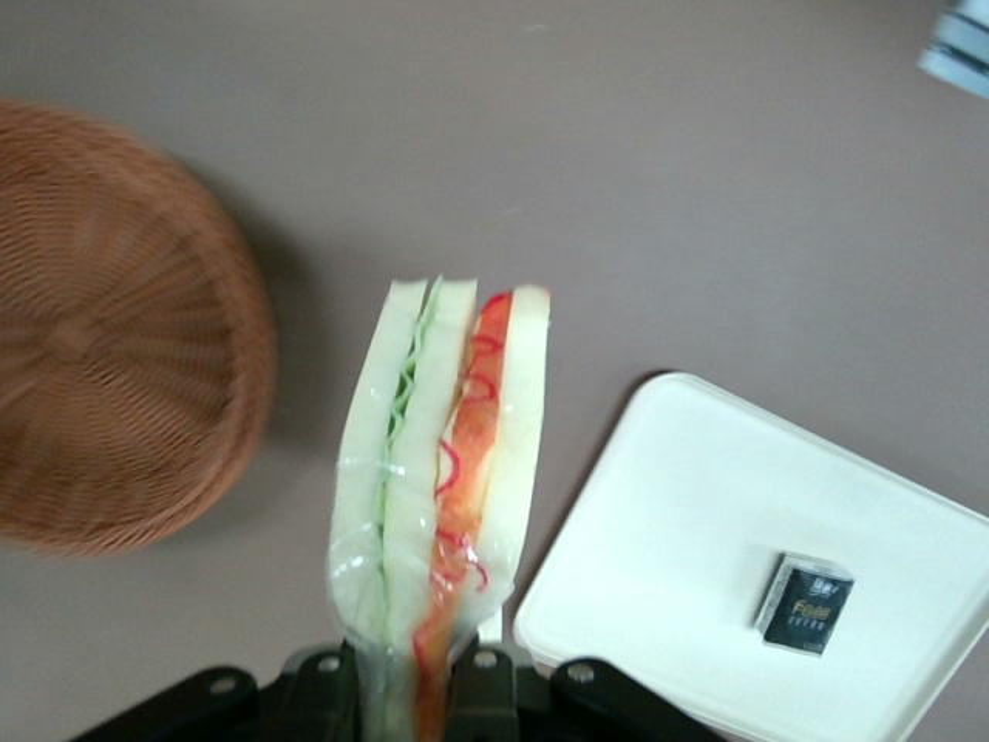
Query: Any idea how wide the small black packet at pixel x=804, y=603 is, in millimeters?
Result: 60 mm.
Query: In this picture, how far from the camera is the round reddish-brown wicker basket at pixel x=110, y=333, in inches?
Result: 16.4 in.
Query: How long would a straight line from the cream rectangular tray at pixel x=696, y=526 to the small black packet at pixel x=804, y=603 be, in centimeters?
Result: 10.9 cm.
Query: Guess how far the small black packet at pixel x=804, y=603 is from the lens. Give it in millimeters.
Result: 485 mm.
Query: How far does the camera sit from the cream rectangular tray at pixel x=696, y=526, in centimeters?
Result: 48.5 cm.
